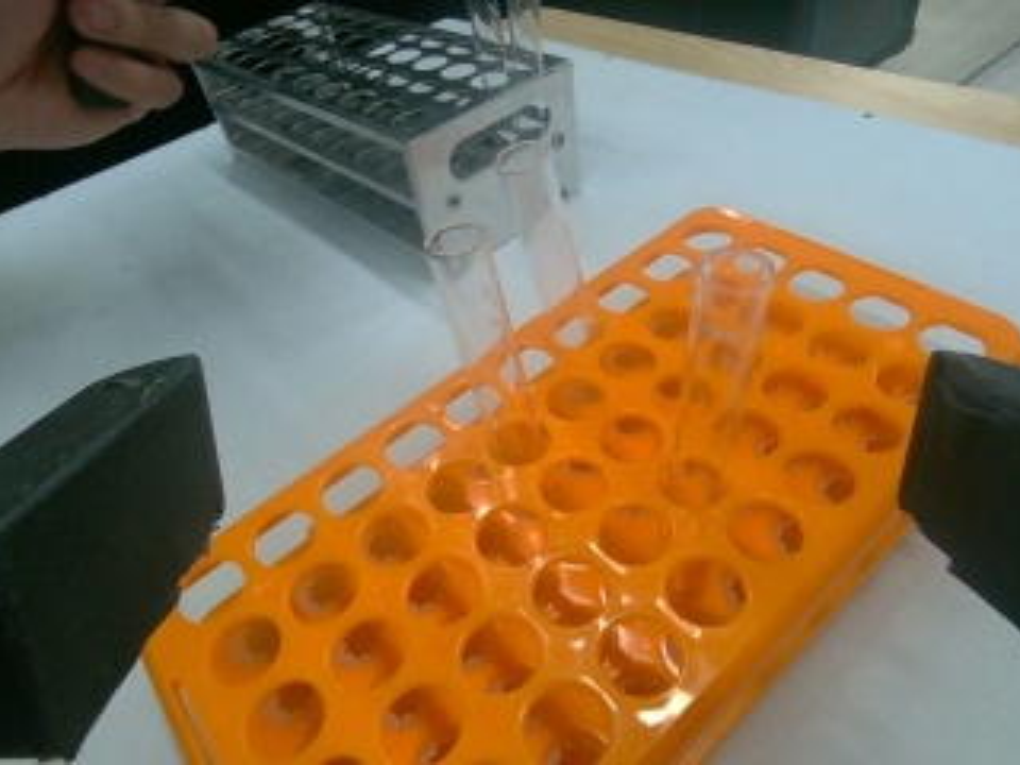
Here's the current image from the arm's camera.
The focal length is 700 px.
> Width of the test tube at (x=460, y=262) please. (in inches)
Approximately 0.5 in
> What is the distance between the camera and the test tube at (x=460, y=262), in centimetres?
Approximately 15.5 cm
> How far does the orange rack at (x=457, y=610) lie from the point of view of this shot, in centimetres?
Approximately 17.1 cm
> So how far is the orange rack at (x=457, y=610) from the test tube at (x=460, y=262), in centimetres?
Approximately 8.5 cm
